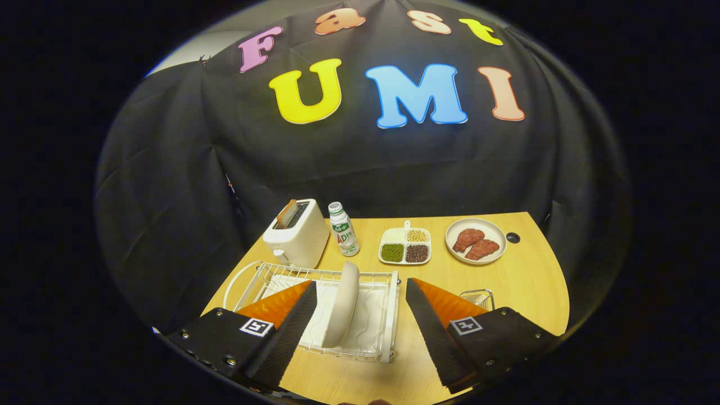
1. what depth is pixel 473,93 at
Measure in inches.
17.3 inches
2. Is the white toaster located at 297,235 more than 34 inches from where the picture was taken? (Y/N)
N
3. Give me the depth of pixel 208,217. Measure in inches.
26.0 inches
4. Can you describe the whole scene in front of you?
I see a light wooden table with a white toaster holding bread, a bottle, a divided dish of small foods, and a plate with two reddish-brown pieces that look like meat. Nearer to me, a pale dish stands in a white wire rack between my open jaws. Behind the table hangs a black cloth with colorful letters reading "Fast UMI".
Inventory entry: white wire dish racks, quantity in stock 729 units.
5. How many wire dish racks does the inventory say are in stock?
The inventory lists 729 units in stock.
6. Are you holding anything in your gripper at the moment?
No, my gripper's jaws are open and don't appear to be holding anything.
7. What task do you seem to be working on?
I seem to be reaching for the pale dish standing in the wire rack, perhaps to pick it up, or I may have just placed it there.
